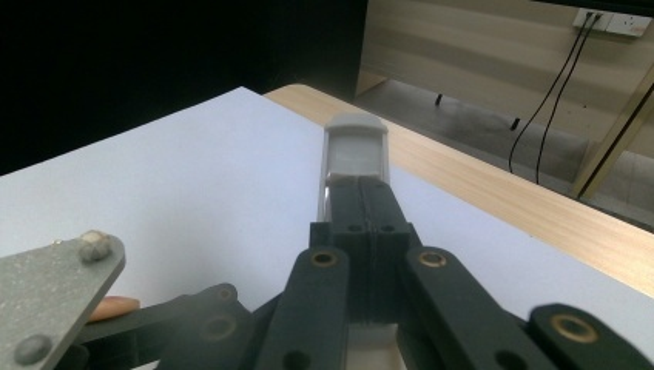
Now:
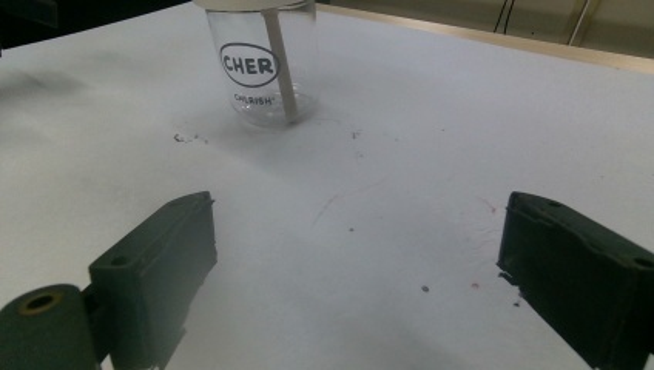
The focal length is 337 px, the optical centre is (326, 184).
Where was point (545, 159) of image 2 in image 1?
out of view
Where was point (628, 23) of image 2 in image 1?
out of view
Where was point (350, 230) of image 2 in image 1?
out of view
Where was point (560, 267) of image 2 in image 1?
on the gripper
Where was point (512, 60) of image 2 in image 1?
out of view
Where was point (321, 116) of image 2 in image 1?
out of view
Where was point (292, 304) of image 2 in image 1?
out of view
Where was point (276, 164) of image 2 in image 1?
out of view
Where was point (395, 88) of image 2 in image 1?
out of view
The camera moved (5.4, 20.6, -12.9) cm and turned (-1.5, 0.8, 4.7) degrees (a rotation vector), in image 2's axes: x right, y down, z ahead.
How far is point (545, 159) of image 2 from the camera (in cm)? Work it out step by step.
In image 1: out of view, so can't triangulate
Estimated depth ~ 20.9 cm
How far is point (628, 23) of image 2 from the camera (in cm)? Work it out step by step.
In image 1: out of view, so can't triangulate
Estimated depth ~ 106.8 cm
